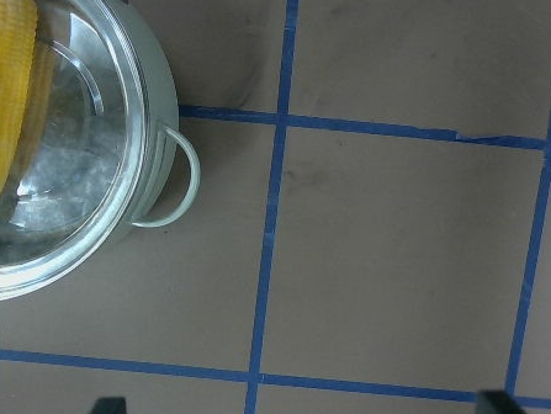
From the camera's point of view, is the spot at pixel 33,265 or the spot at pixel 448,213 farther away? The spot at pixel 448,213
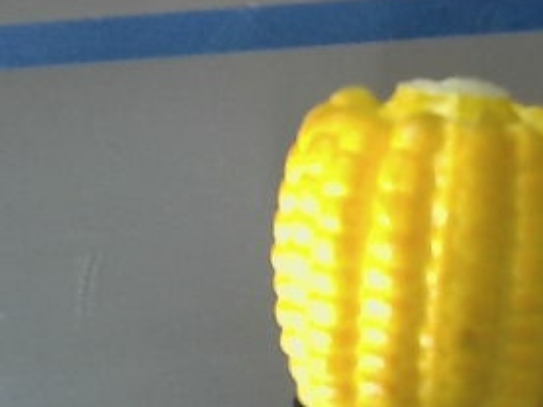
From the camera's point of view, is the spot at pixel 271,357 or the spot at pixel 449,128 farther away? The spot at pixel 271,357
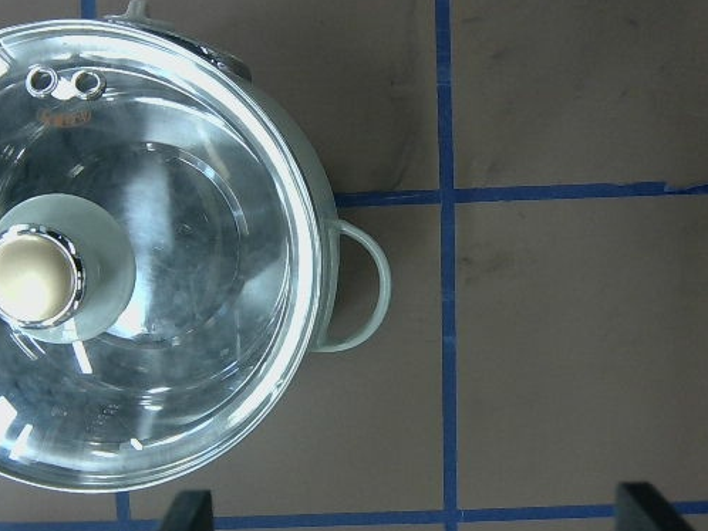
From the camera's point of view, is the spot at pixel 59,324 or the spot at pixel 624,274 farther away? The spot at pixel 624,274
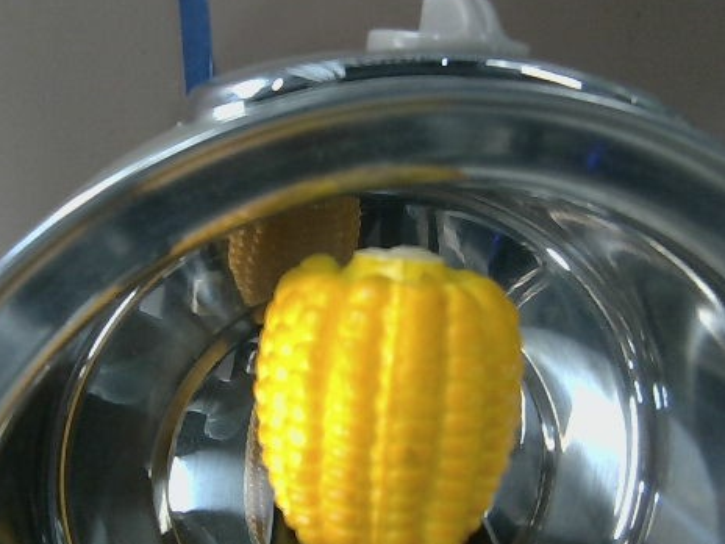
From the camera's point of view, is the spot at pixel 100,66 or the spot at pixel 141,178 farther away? The spot at pixel 100,66
